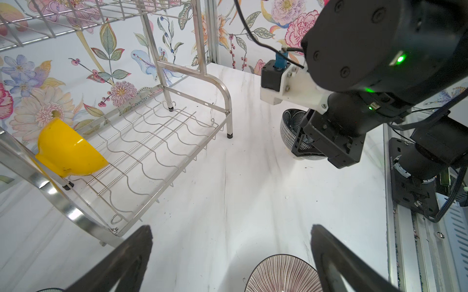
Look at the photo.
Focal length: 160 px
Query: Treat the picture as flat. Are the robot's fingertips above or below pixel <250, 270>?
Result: above
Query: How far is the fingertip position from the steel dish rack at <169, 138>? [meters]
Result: ~0.409 m
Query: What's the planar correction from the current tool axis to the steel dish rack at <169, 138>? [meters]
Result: left by 0.168 m / down by 0.111 m
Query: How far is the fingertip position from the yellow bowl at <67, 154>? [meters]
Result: ~0.312 m
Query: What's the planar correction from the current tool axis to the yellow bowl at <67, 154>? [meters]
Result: left by 0.259 m / down by 0.047 m
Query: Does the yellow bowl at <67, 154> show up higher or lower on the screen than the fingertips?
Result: higher
